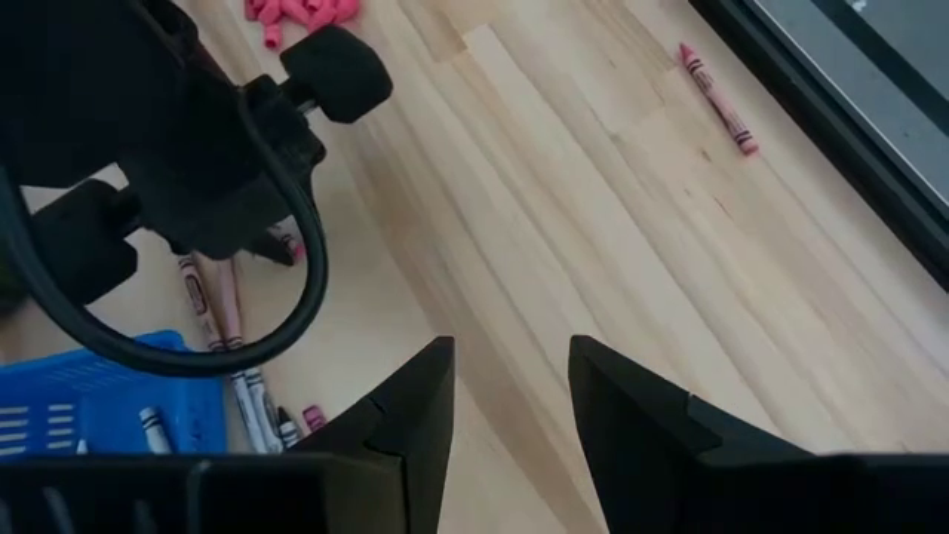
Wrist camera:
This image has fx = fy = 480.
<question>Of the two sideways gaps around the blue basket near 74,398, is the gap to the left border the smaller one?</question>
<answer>yes</answer>
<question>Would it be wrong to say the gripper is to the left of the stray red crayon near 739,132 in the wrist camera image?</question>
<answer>no</answer>
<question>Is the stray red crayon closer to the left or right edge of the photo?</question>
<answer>right</answer>
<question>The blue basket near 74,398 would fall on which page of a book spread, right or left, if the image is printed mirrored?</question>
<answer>right</answer>
